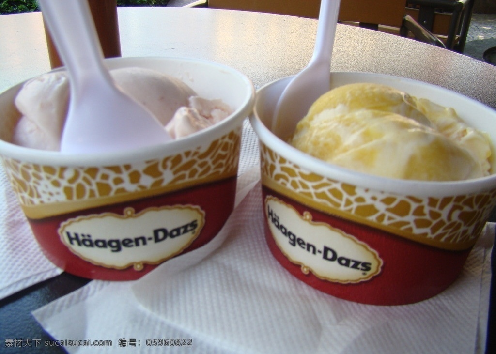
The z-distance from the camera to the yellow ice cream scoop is 0.20 metres.
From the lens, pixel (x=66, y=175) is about 0.19 metres away.
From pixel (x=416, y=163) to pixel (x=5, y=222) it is 0.16 metres.
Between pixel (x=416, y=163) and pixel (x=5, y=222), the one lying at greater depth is pixel (x=5, y=222).
